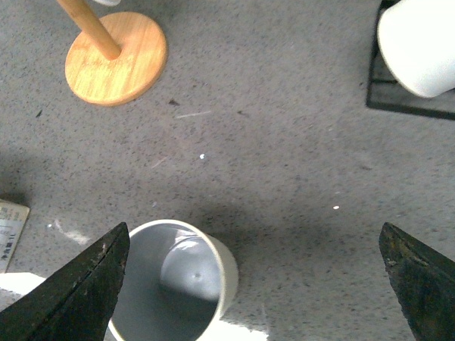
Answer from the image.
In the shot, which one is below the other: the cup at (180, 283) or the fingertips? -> The cup at (180, 283).
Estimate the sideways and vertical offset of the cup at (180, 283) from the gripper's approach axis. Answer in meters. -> 0.047m to the left, 0.159m down.
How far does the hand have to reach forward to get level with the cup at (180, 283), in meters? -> About 0.103m.
